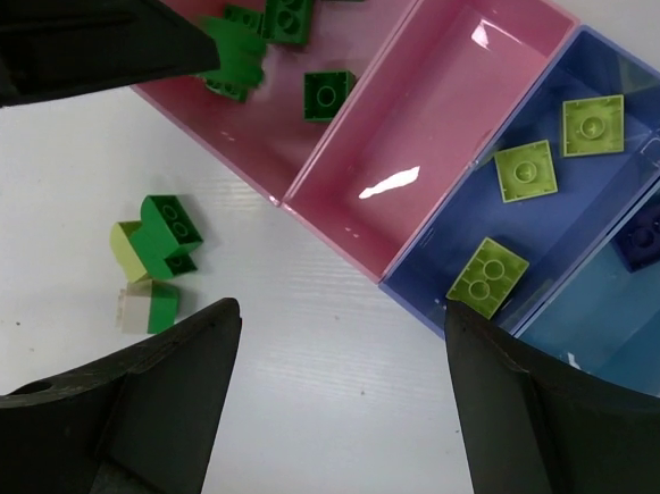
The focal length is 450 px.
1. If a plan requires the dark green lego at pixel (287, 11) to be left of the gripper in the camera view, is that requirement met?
yes
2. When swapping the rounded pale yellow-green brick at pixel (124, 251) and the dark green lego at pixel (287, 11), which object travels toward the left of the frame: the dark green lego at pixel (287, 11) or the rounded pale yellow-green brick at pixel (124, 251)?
the dark green lego
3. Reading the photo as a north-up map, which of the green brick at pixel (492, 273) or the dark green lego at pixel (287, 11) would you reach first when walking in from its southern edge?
the green brick
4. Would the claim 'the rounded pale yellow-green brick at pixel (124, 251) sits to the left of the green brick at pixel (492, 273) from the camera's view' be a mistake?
no
